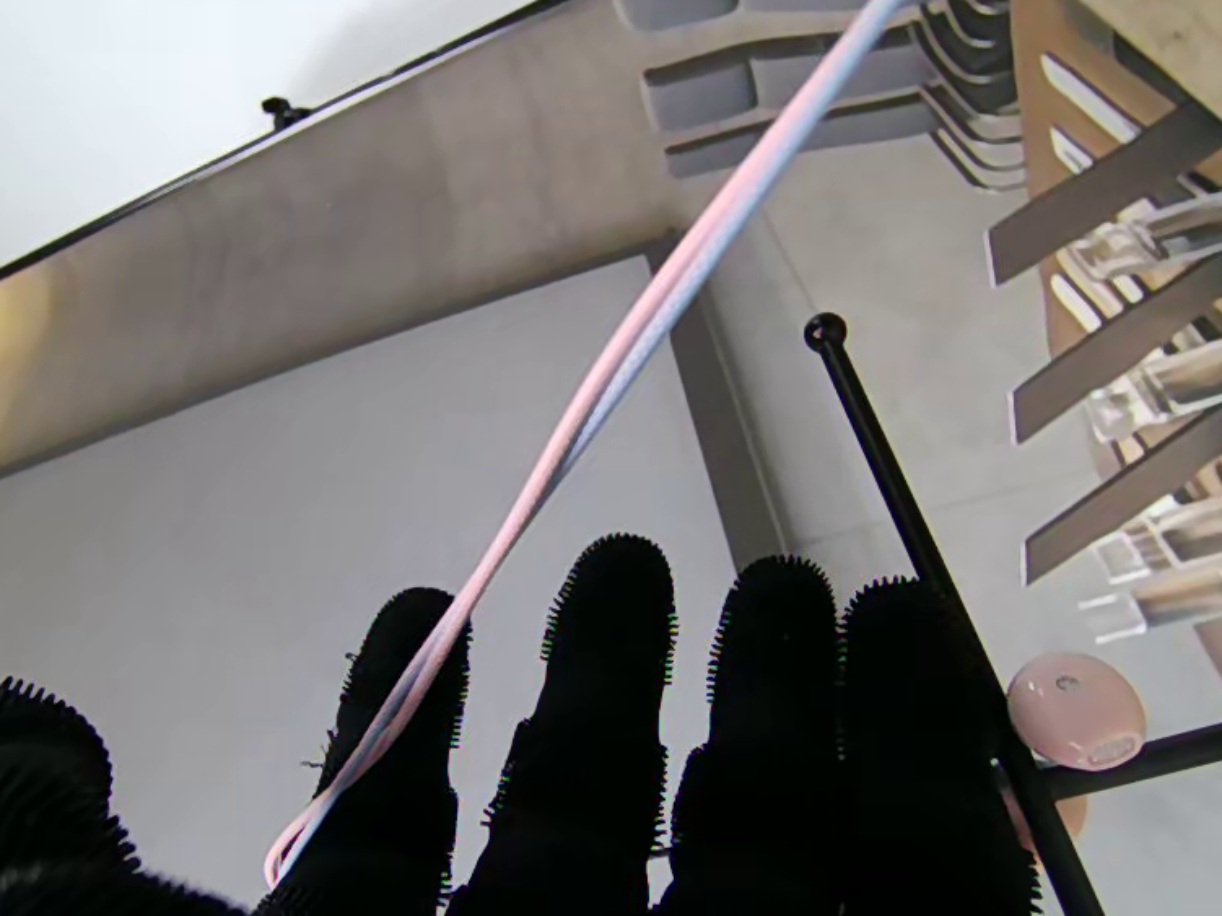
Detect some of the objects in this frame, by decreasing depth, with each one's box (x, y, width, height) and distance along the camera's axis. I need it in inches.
1. dark gray flat panel: [644, 59, 114, 73], 30.1 in
2. dark gray flat panel: [752, 33, 182, 76], 27.7 in
3. dark gray flat panel: [666, 93, 270, 86], 25.9 in

